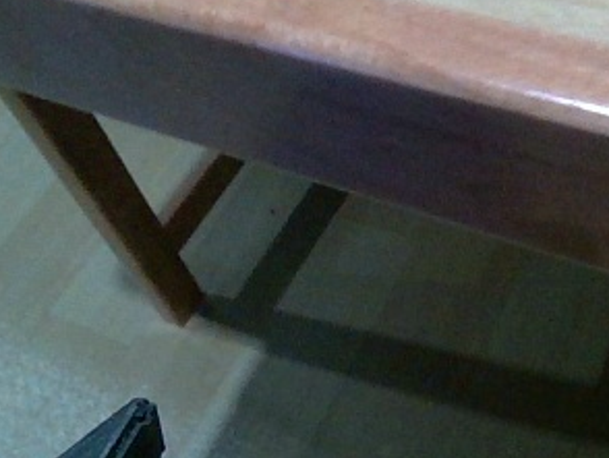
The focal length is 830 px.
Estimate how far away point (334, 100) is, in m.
0.170
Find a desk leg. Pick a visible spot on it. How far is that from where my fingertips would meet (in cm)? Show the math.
Where the fingertips would meet: at (487, 433), depth ≈ 10.0 cm
Desk leg: at (71, 135), depth ≈ 71.8 cm
Ahead = object depth - fingertip depth = 71.8 - 10.0 = 61.8 cm
Right of the fingertips ≈ -31.5 cm
Down from the fingertips ≈ -12.1 cm
Straight-line distance = √(ahead² + right² + down²) = √(61.8² + (-31.5)² + (-12.1)²) = 70.4 cm
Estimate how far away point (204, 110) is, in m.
0.197
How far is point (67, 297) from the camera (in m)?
1.035
